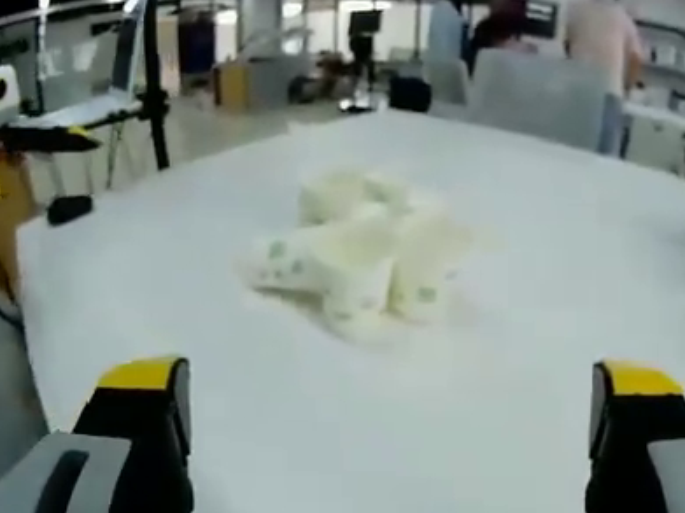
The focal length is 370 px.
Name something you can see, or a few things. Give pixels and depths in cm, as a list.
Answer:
- tripod stand [153,56]: 69.7 cm

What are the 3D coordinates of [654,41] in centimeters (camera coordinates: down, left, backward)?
(-245.6, -369.9, -269.3)

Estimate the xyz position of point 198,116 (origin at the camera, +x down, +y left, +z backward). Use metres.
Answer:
(-1.900, 2.089, -4.742)

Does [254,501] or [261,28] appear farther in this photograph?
[261,28]

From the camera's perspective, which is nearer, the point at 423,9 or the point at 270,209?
the point at 270,209

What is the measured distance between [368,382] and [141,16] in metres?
0.712

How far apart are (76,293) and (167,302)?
0.135 meters

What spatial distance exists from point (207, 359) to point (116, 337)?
10.6 centimetres

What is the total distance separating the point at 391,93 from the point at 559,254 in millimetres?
4075

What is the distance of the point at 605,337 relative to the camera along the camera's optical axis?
29.2 cm

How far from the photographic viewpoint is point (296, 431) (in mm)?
244

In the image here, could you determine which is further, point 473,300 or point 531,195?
point 531,195

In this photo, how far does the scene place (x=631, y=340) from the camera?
28.0cm

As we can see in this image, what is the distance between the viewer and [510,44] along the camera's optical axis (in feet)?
7.161

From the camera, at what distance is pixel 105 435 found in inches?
2.63

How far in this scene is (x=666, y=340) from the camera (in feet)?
0.875

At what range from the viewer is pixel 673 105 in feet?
9.298

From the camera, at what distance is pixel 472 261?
42.0cm
